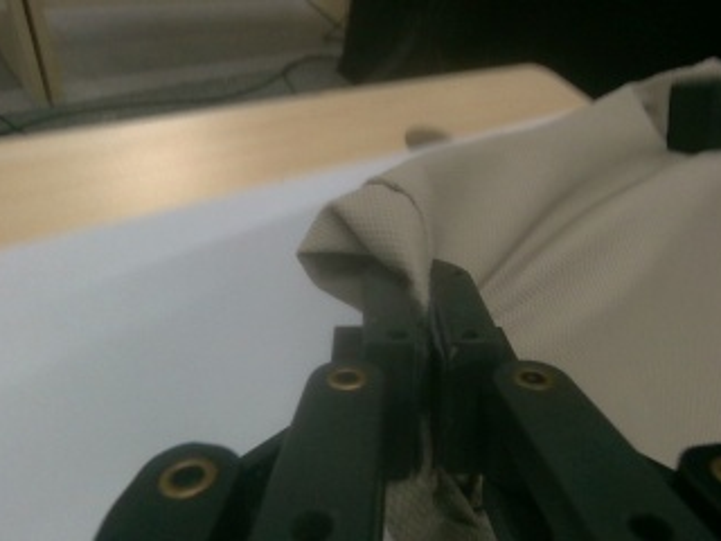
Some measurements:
### If I'm looking through this camera, how far away is point (699, 348) in inches? Round it.
Roughly 5 inches.

### How much farther than point (411, 413) is point (688, 154) from the camera in inches? Round it.
Roughly 3 inches.

### closer to camera: point (75, 71) or point (235, 23)?
Point (75, 71).

### At what distance from the camera does point (219, 312) appear in inches? Round it.
Roughly 8 inches.

